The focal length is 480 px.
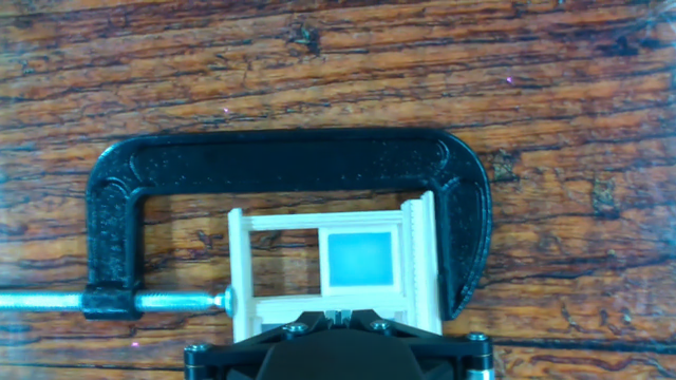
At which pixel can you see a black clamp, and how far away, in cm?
(285,168), 35.4 cm

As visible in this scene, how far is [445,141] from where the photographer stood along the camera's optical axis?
0.349 metres

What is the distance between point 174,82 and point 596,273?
351 mm

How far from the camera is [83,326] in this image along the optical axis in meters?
0.371

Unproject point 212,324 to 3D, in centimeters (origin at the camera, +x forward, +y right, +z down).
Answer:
(36.8, -10.0, 9.8)

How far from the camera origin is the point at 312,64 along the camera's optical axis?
364 mm

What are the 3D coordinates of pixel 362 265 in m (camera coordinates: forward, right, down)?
(0.357, 0.015, 0.051)

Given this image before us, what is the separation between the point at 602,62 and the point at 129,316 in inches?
15.62

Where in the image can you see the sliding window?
(333, 263)

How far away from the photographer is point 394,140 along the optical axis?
35.2cm

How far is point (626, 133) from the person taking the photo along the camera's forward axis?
0.359m

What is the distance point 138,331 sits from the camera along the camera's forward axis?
0.370 m

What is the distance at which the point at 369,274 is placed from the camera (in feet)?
1.170

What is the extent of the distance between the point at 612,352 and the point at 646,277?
0.062 metres

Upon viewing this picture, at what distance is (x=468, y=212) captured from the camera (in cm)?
34.8

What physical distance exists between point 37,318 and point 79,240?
70 mm
